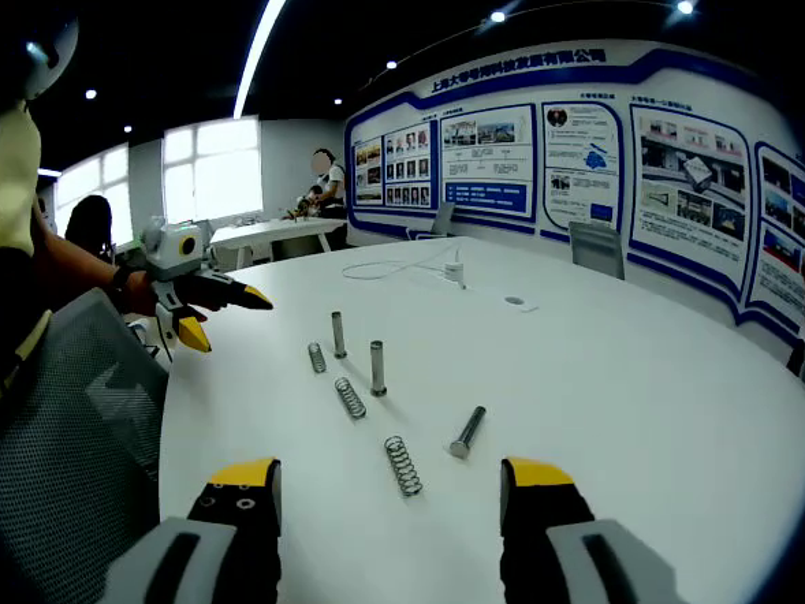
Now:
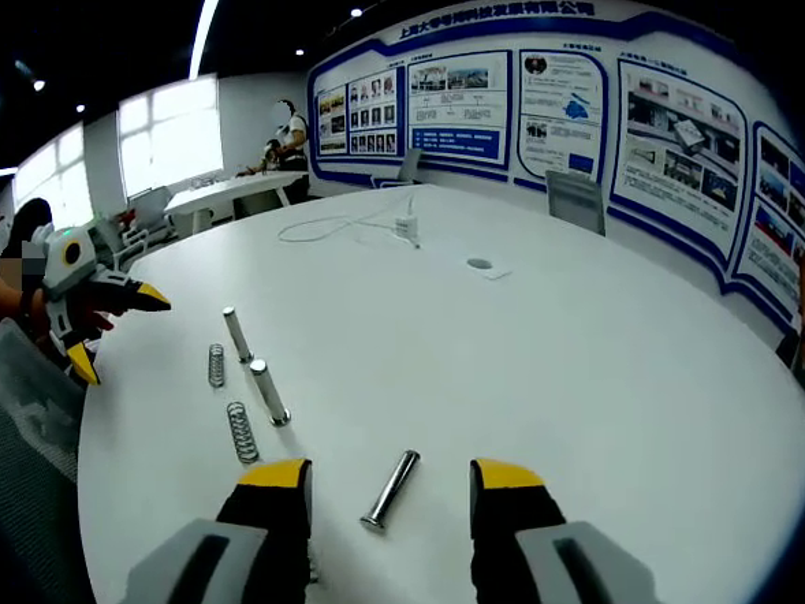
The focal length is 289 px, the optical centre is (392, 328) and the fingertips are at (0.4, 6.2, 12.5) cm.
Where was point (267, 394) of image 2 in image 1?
[379, 367]
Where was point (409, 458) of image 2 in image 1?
[480, 409]
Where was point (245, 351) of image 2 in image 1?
[341, 349]
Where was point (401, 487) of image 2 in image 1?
[477, 425]
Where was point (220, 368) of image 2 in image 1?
[321, 359]
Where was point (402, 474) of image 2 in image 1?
[478, 417]
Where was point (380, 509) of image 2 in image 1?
[465, 436]
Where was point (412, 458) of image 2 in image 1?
[482, 409]
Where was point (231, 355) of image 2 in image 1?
[326, 352]
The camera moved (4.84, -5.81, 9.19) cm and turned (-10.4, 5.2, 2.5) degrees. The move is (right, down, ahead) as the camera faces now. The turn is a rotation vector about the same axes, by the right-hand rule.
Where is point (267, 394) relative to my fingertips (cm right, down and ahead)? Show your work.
Same point in image 1: (379, 367)
Lens distortion: too large to triangulate
Estimated depth ≈ 18.3 cm
Right of the camera ≈ -8.7 cm
Down from the camera ≈ 4.6 cm
Offset = (right, down, depth) - fingertips = (-8.7, 4.6, 18.3) - (0.4, 6.2, 12.5) = (-9.1, -1.6, 5.8) cm
Between the fingers? no
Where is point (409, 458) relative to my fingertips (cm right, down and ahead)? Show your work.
Same point in image 1: (480, 409)
Lens distortion: small
Corrected for the turn = (480, 409) rotated by (10.4, -5.2, -2.5) degrees = (452, 350)
Shift in y = 350 - 458 = -108 px
Pixels from centre = 350 - 328 = 22 px
Depth = (focal length * move down - pixels from centre * move ahead) / shift = (289 * (-5.81) - 22 * 9.19) / (-108) = (-1679.09 - 202.18) / (-108) = -1881.27 / (-108) = 17.4 cm
Right of the camera ≈ 1.1 cm
Down from the camera ≈ 8.4 cm
Offset = (right, down, depth) - fingertips = (1.1, 8.4, 17.4) - (0.4, 6.2, 12.5) = (0.7, 2.2, 4.9) cm
Between the fingers? no
